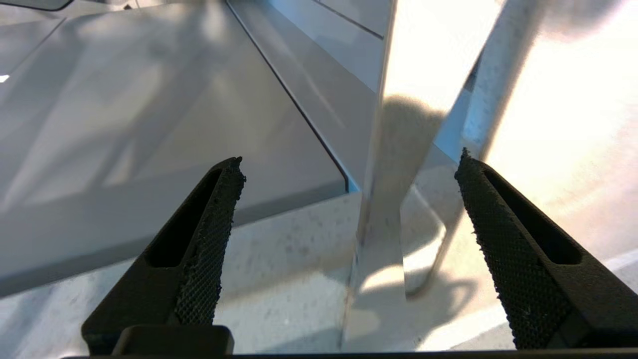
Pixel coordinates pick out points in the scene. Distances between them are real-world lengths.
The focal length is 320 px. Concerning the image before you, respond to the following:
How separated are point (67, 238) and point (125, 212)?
0.103 ft

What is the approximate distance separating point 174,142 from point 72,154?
74mm

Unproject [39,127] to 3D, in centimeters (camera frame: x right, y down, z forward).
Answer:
(-23.3, -4.5, 26.4)

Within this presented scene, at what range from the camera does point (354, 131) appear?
24.0 centimetres

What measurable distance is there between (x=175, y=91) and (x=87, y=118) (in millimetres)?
76

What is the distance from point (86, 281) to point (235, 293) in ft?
0.207

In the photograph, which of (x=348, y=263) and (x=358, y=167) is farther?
(x=358, y=167)

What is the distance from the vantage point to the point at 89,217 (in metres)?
0.192

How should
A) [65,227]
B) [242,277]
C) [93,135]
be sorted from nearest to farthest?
[242,277] → [65,227] → [93,135]

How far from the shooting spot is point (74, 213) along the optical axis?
0.636 ft

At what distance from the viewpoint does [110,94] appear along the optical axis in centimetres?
30.5

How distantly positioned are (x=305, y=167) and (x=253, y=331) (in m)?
0.106

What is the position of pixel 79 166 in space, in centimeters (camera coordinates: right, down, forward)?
(-17.1, -1.0, 22.6)

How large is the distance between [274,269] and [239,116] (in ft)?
0.559

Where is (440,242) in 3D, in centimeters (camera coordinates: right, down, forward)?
(5.5, 2.8, 14.7)

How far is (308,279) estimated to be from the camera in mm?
136

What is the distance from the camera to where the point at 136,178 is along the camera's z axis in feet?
0.711

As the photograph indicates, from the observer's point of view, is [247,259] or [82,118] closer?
[247,259]

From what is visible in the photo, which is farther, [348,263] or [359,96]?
[359,96]

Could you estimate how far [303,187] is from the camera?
19.9 centimetres

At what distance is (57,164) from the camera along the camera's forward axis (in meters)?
0.228

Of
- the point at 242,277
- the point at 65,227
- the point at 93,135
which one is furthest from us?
the point at 93,135

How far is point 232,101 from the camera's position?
0.950 feet
